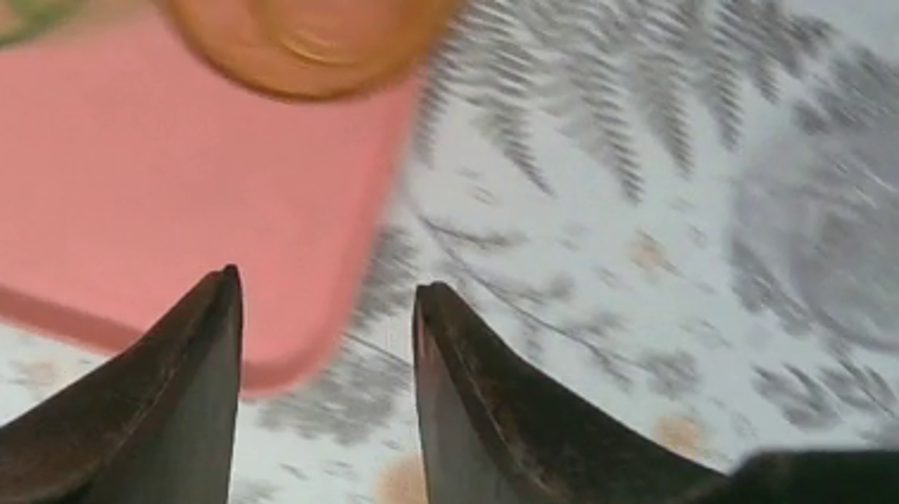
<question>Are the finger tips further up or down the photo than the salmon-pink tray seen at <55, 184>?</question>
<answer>Down.</answer>
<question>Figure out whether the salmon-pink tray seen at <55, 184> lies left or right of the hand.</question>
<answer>left</answer>
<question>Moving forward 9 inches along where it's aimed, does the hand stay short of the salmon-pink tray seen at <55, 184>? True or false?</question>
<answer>False.</answer>
